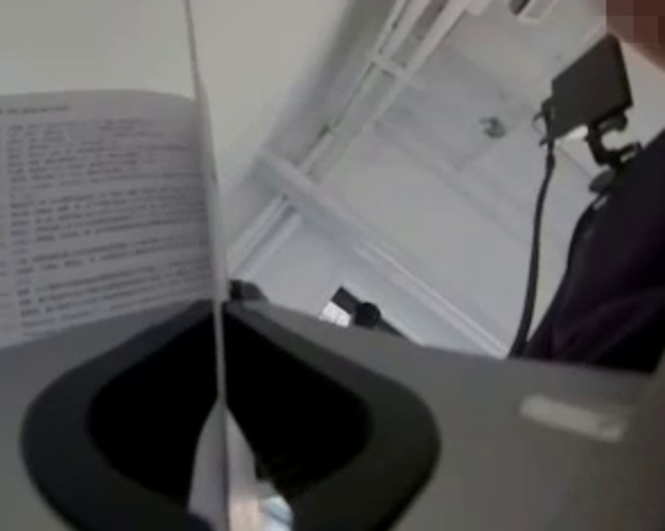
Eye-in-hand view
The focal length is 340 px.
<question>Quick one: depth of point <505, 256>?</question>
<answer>292 centimeters.</answer>
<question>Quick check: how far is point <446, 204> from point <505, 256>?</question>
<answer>68 centimeters.</answer>
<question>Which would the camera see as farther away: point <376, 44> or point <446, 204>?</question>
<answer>Point <446, 204>.</answer>
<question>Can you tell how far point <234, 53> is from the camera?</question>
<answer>81 centimeters.</answer>
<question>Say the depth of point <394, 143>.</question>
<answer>261 centimeters.</answer>
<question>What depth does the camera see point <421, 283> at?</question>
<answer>235 centimeters.</answer>
